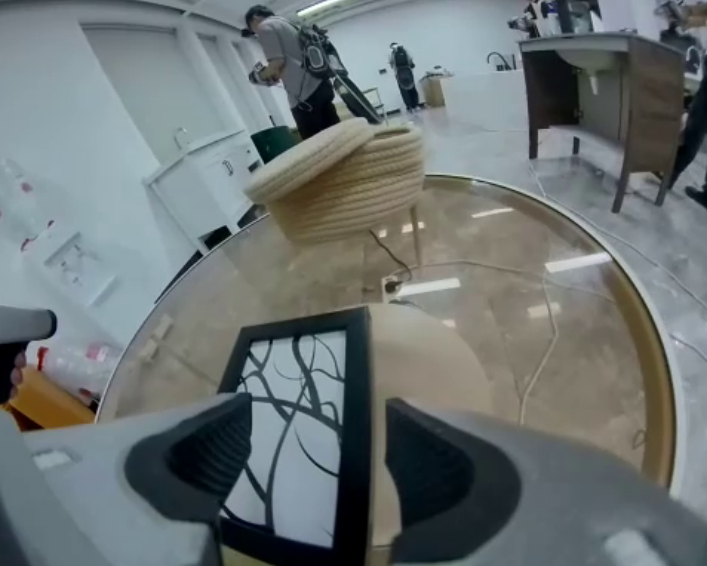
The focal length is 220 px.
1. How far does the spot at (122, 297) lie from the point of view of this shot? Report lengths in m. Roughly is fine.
0.78
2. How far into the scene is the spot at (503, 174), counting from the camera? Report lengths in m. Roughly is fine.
1.25
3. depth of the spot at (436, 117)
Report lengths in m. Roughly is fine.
3.14
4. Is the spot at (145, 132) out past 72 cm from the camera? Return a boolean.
true
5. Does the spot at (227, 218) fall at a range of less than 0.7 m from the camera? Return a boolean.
false
